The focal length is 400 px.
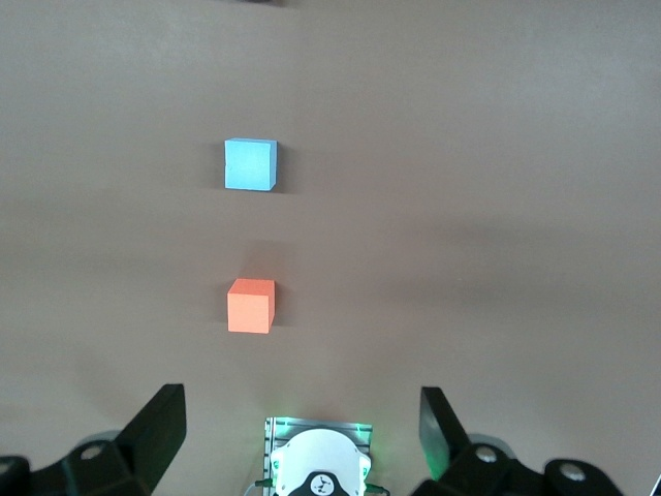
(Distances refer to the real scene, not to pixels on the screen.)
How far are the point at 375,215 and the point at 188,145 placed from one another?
29.0 cm

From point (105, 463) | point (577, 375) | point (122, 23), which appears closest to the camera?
point (105, 463)

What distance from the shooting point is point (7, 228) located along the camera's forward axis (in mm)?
611

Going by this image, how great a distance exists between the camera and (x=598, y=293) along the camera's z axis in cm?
64.5

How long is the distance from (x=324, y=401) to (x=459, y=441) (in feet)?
2.110

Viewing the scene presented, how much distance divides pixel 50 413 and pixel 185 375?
0.903ft

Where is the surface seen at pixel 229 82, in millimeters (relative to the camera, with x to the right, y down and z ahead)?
(-141, -229, 543)

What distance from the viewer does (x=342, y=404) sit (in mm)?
720

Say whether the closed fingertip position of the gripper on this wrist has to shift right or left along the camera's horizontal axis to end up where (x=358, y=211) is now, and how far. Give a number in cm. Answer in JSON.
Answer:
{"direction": "right", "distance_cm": 5.0}

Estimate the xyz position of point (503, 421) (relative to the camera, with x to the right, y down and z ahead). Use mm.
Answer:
(314, 316, 731)

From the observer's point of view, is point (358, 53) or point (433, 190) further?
point (433, 190)

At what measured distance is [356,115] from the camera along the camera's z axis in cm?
55.7

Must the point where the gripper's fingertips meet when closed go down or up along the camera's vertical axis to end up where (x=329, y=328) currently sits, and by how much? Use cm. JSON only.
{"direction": "down", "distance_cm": 7.1}

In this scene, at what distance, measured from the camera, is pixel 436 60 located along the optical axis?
533 millimetres

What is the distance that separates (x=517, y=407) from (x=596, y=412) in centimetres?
14.6

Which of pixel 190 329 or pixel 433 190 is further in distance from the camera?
pixel 190 329

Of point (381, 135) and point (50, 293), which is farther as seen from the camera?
point (50, 293)

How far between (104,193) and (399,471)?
721 mm

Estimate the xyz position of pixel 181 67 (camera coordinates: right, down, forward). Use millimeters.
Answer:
(-205, -246, 537)

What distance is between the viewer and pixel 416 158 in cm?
57.6

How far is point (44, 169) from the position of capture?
1.907 feet

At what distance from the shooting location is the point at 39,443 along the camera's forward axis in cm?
75.3

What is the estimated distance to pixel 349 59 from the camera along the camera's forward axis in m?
0.533

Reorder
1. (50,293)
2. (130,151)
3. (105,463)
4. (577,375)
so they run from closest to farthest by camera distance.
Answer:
(105,463) → (130,151) → (50,293) → (577,375)

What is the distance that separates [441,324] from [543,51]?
42.6cm

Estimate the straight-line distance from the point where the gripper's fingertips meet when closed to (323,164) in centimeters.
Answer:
45.4

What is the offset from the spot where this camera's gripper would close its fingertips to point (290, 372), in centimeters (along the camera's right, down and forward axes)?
(-6.3, 15.5, 53.3)
